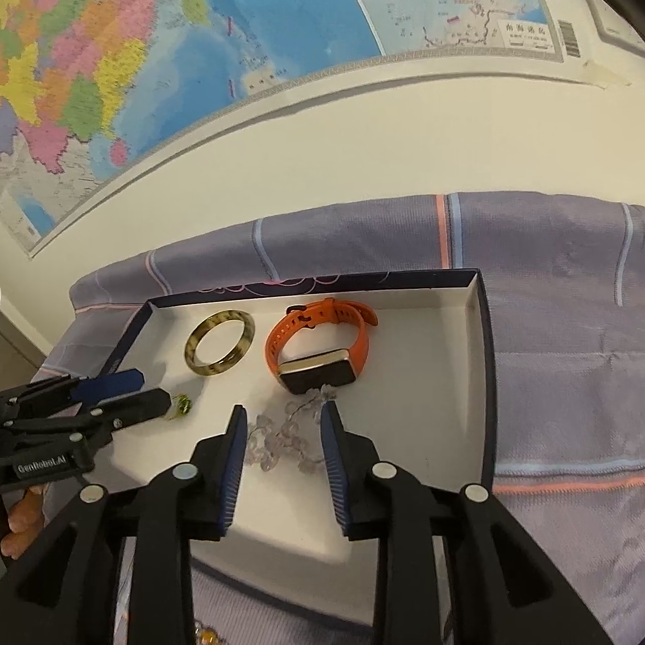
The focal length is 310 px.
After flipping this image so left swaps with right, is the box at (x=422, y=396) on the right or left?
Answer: left
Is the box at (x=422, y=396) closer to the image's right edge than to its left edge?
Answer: yes
